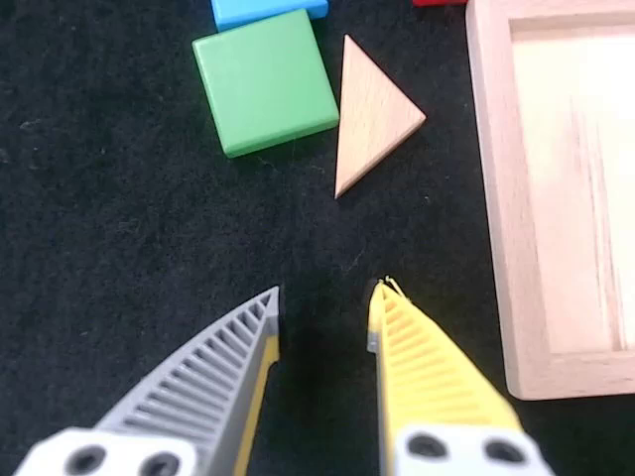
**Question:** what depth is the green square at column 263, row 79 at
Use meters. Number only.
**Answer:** 0.131

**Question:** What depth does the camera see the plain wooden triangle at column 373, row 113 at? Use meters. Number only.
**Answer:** 0.131

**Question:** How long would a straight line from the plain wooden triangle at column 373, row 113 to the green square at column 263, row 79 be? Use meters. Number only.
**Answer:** 0.033

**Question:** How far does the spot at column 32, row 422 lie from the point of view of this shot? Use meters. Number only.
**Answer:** 0.131

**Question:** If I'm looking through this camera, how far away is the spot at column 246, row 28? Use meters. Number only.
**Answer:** 0.132

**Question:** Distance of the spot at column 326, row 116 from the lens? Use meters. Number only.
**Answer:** 0.130

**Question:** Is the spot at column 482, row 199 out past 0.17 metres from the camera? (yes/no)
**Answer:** No.

